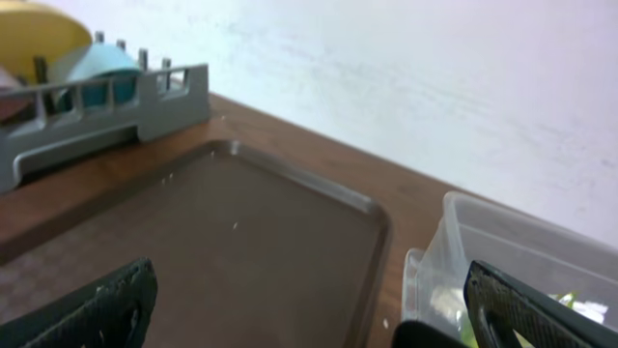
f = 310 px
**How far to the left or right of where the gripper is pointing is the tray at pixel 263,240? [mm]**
left by 49

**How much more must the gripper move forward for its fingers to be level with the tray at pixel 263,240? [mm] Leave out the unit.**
211

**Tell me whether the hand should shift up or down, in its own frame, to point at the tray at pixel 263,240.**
down

